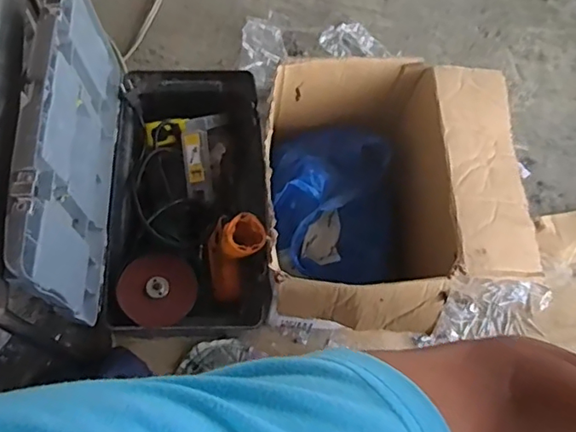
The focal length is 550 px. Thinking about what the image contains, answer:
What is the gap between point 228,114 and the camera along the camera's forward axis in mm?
885

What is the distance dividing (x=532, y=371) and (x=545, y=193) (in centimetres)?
81.4

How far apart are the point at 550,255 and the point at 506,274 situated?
29.4 cm

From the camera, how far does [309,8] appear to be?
1147 mm

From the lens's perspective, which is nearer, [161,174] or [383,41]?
[161,174]

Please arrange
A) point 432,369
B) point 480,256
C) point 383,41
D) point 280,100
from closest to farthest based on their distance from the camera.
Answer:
point 432,369, point 480,256, point 280,100, point 383,41

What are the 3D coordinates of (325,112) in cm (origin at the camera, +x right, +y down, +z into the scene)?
(5.6, -15.8, 85.1)

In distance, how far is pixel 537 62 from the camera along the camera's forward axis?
111.7cm

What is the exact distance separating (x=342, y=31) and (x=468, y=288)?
1.784ft

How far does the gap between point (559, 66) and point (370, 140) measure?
1.744 feet

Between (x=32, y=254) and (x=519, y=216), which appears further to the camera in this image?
(x=519, y=216)

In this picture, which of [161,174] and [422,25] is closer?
[161,174]

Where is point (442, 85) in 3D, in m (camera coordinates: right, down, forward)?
(0.205, -0.175, 0.761)

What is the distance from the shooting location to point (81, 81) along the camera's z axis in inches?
26.42

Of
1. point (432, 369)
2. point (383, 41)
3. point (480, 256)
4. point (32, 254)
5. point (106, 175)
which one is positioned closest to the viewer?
point (432, 369)

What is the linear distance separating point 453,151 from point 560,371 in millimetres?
500

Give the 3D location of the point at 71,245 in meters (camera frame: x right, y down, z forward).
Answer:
(-0.249, 0.034, 0.607)

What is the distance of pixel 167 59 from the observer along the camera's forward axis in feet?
3.41

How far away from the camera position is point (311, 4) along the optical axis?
3.782 ft

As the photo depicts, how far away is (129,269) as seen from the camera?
71.1 cm

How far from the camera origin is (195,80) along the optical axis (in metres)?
0.86

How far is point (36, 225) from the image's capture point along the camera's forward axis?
51.9cm
